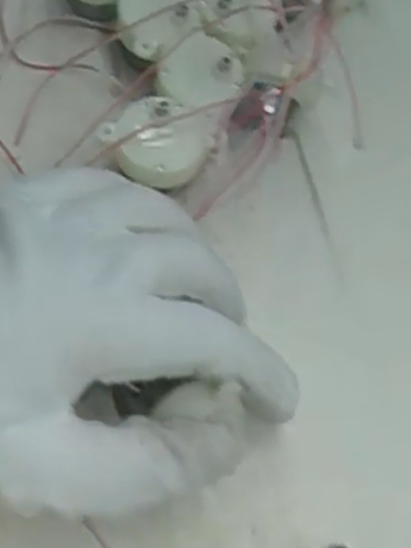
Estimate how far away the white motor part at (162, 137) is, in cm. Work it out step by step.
Edges: (101, 124), (200, 171)
True span ≈ 3.9 cm
Span in the image = √((200 - 101)² + (171 - 124)²) = 110 px
Focal length ≈ 800 px
Distance = focal length × true span / span in the image = 800 × 3.9 / 110 = 28.4 cm
